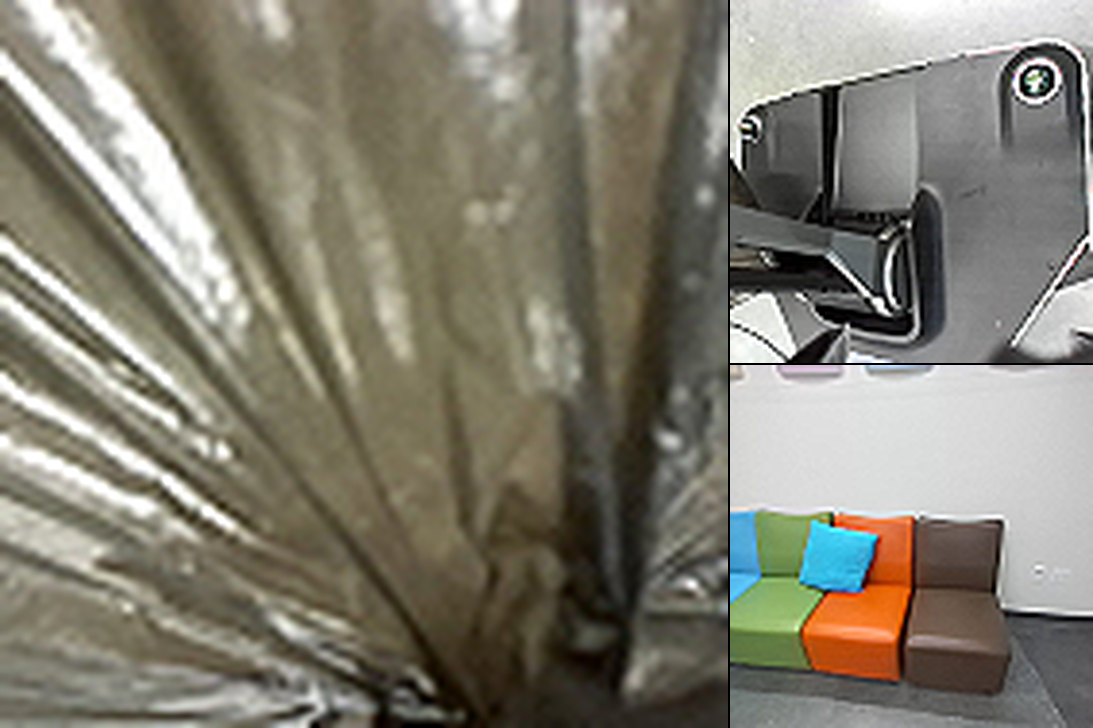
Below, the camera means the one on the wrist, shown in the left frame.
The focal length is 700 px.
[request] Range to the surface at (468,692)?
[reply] 0.14 metres
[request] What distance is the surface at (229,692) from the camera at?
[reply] 0.14 metres
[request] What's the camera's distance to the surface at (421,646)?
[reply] 0.14 metres
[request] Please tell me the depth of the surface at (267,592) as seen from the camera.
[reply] 0.14 metres
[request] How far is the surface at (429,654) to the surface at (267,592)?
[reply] 0.03 metres
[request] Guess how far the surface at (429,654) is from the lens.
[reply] 0.14 metres
